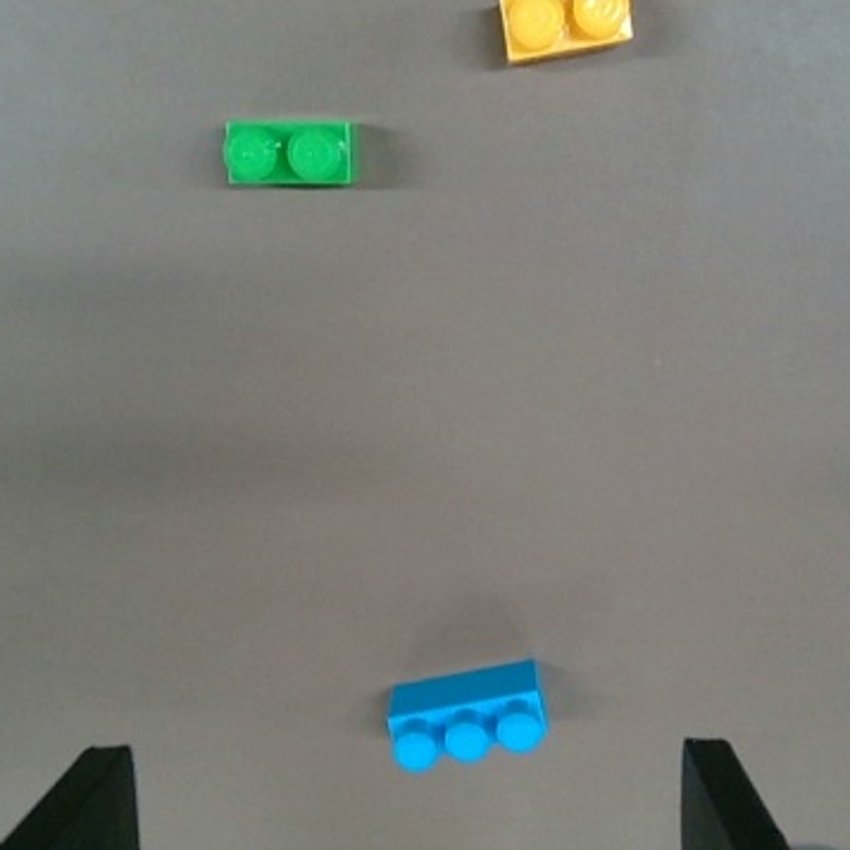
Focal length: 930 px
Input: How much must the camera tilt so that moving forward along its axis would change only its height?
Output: 18°
